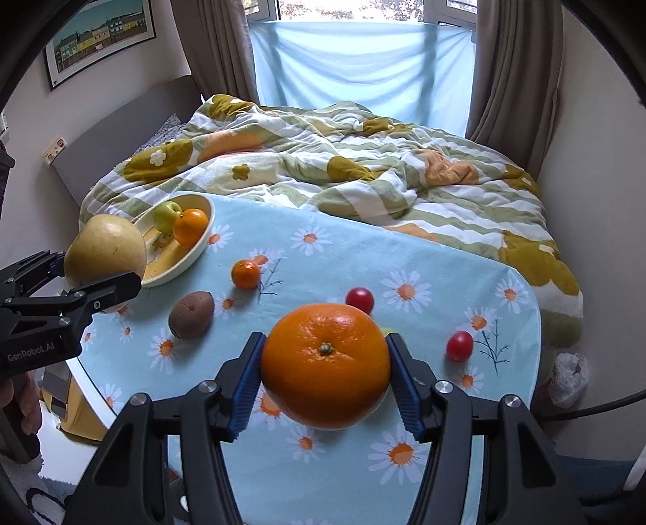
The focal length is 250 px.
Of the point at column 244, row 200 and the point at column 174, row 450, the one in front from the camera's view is the point at column 174, row 450.
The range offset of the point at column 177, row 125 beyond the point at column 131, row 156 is 157 mm.
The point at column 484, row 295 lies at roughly 268 mm from the camera.
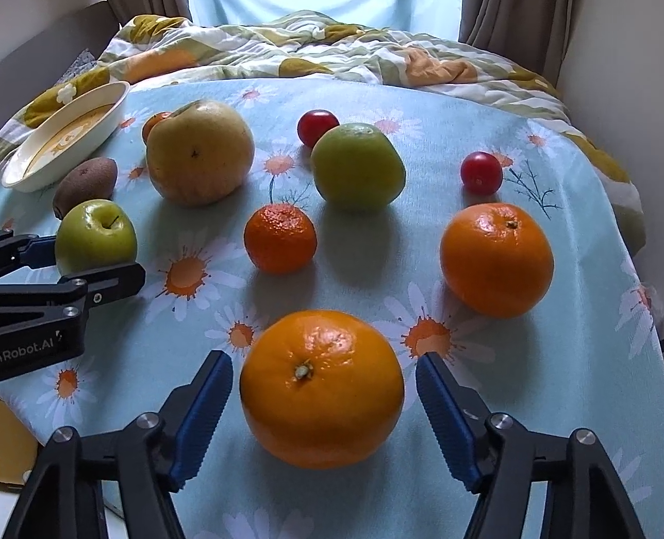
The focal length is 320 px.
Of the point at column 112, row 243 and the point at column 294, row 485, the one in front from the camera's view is the point at column 294, row 485.
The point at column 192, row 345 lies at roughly 144 mm from the camera.
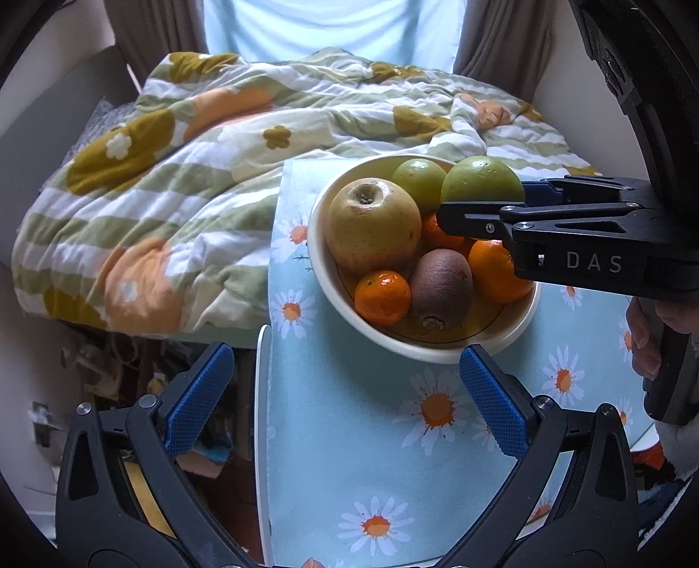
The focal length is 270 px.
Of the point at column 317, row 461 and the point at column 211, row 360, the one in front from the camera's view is the point at column 211, row 360.
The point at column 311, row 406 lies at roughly 165 mm from the camera.
